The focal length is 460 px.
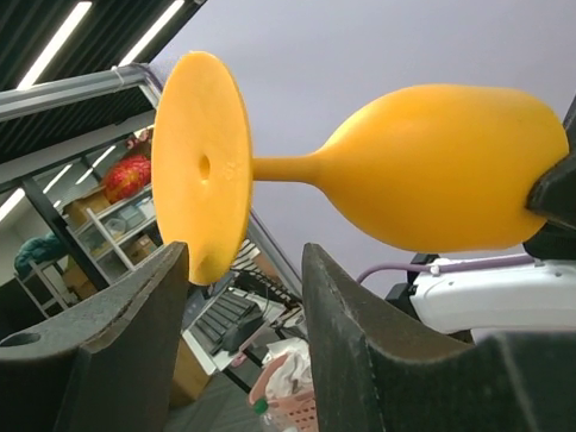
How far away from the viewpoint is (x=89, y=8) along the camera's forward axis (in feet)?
9.147

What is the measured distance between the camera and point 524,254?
404 mm

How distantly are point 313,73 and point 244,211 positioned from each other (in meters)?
0.710

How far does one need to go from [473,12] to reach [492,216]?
1.922 feet

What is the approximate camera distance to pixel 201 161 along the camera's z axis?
153mm

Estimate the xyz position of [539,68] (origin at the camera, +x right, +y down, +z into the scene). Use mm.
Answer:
(361, -212, 669)

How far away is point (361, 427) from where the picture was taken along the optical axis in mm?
65

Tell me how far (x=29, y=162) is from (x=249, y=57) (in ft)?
13.143

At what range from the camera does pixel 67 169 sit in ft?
13.887

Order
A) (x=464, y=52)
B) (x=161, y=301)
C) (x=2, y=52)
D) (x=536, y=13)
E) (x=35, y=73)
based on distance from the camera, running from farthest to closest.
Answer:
(x=35, y=73)
(x=2, y=52)
(x=464, y=52)
(x=536, y=13)
(x=161, y=301)

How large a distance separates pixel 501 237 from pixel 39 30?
309.4 cm

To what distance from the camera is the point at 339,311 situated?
92mm

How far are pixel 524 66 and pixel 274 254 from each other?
55.3 cm

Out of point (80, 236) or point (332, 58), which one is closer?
point (332, 58)

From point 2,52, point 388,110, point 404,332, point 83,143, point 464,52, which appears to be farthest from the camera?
point 83,143

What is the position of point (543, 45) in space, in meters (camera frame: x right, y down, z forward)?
(0.360, -0.240, 0.655)

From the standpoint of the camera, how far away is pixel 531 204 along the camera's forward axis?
20.0 centimetres

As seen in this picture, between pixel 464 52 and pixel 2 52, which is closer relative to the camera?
pixel 464 52

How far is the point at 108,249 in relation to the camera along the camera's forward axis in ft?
13.511

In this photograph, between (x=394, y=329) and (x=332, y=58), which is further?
(x=332, y=58)

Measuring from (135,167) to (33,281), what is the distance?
135.6 cm

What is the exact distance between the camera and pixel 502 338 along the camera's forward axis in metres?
0.036

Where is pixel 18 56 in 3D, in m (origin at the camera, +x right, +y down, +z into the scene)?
(-1.665, -0.984, 2.712)
